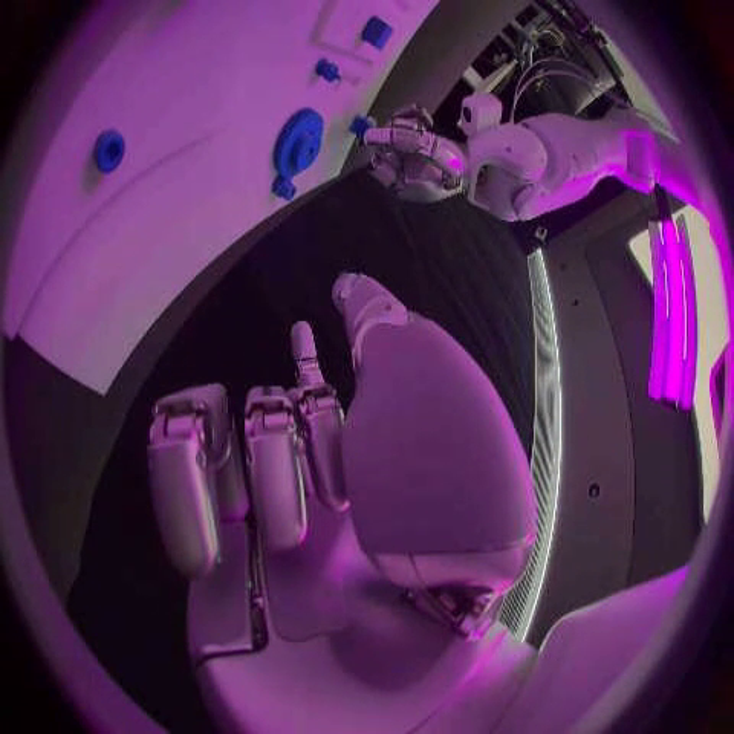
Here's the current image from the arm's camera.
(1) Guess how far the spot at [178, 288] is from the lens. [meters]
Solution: 0.14 meters
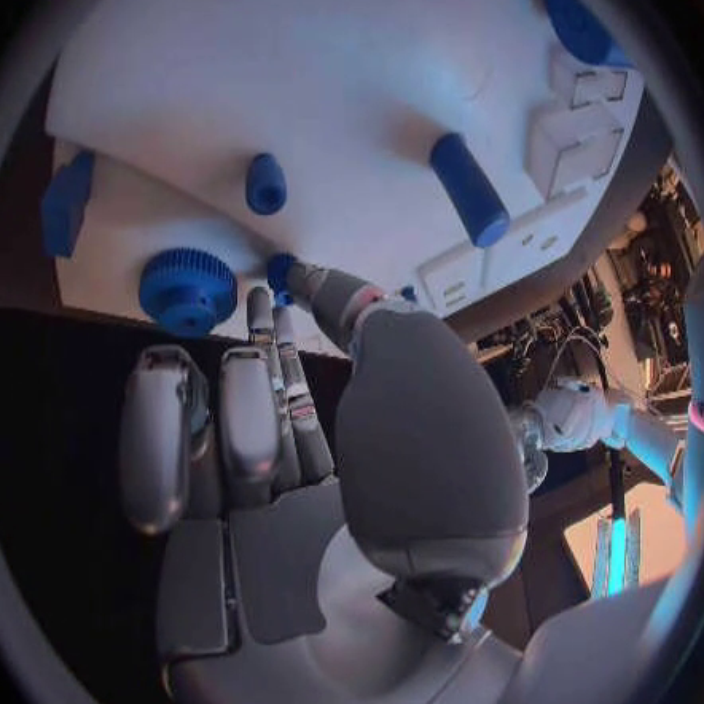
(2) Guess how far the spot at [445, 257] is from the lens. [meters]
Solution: 0.16 meters
